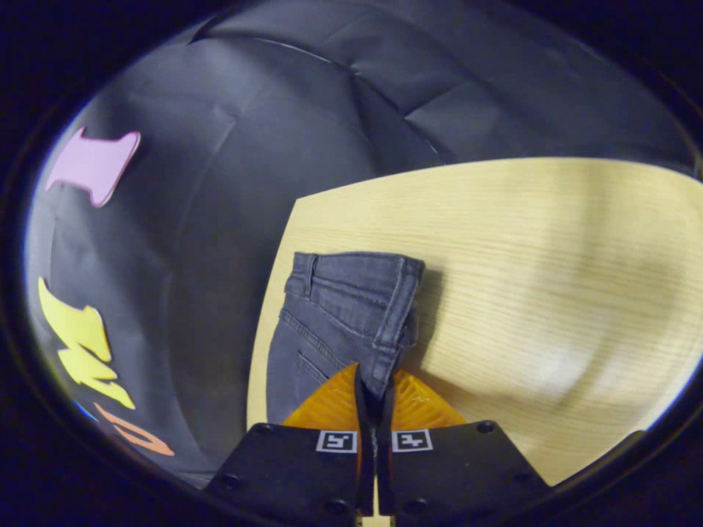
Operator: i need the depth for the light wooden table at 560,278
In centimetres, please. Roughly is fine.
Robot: 7
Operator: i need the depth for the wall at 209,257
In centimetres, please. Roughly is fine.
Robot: 37
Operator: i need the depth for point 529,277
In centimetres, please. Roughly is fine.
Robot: 9
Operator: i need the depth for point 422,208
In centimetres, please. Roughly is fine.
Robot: 15
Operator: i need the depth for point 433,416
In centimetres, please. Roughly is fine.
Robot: 8
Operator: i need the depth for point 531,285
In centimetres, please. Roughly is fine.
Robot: 8
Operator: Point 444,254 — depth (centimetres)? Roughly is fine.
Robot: 13
